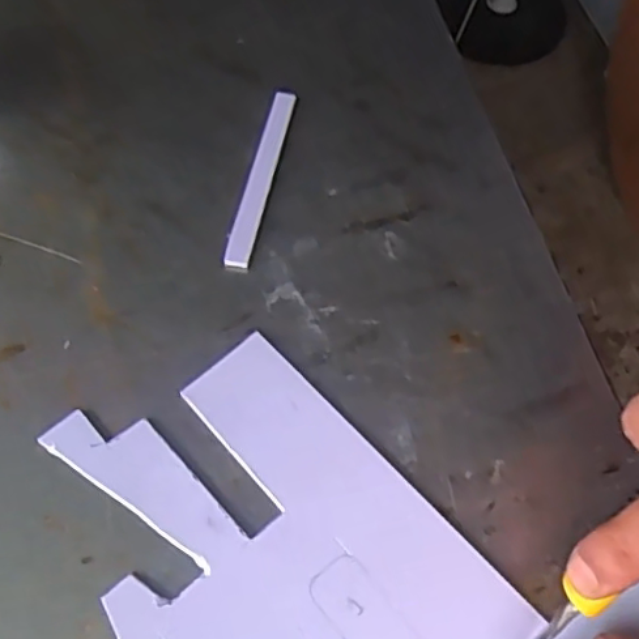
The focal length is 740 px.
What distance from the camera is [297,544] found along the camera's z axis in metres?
0.283

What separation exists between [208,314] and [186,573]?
4.45 inches

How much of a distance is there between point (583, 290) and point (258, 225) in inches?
40.08

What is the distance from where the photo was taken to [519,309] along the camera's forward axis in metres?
0.337

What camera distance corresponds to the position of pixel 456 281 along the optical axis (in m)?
0.346

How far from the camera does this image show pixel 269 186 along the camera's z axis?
1.189 feet

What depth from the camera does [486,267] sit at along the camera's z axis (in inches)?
13.68

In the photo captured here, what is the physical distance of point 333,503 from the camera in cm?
29.0

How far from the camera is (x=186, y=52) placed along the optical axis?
41.3 centimetres

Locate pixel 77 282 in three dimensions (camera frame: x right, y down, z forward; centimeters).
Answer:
(-11.1, -1.7, 33.8)

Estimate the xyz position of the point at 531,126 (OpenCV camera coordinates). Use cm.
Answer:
(39.5, -36.1, 141.6)

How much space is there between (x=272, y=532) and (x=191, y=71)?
10.00 inches

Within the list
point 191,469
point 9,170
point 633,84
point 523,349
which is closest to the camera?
point 191,469

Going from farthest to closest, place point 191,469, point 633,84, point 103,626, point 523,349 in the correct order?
point 633,84 → point 523,349 → point 191,469 → point 103,626

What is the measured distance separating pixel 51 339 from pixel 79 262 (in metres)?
0.041

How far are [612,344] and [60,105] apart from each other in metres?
1.044

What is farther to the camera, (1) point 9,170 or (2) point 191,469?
(1) point 9,170

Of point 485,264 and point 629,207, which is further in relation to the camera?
point 629,207

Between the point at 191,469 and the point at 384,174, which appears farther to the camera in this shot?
the point at 384,174

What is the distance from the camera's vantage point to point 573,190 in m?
1.331

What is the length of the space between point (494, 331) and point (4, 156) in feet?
0.844

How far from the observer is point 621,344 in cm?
121.9

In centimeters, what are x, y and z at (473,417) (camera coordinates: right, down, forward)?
(6.5, 4.1, 31.3)
